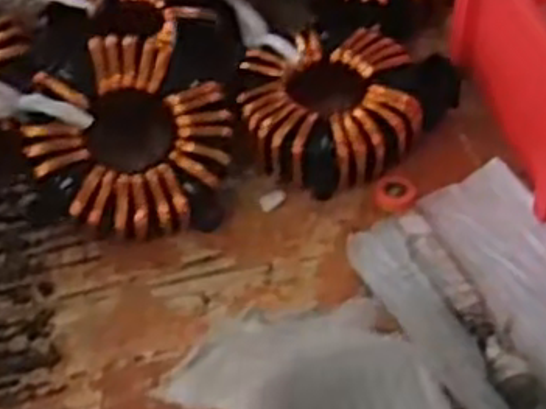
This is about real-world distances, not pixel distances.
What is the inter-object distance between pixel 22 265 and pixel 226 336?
0.17m

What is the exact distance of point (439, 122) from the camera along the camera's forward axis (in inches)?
25.57

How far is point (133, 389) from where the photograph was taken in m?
0.53

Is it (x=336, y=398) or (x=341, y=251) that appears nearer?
(x=336, y=398)

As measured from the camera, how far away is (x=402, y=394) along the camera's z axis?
39.1cm

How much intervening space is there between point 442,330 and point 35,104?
0.26 meters

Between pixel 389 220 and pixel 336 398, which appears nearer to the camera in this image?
pixel 336 398

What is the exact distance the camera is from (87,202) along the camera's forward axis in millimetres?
558

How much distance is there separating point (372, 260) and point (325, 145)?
74 millimetres

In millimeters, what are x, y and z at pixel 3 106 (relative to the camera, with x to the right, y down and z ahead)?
(-151, -55, 576)

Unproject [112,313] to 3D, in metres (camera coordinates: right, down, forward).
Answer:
(-0.088, 0.060, 0.566)

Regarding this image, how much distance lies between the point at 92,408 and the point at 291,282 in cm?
12.8

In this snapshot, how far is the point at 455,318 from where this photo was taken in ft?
1.77

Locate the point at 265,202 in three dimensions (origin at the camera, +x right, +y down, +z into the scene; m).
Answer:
(-0.004, -0.001, 0.611)

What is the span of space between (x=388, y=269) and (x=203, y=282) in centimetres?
10.7

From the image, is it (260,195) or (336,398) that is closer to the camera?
(336,398)

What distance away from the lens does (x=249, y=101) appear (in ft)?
2.03

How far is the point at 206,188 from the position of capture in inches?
22.87

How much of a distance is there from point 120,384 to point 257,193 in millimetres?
149

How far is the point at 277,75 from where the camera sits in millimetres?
632

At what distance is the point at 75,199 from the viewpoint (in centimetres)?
55.8
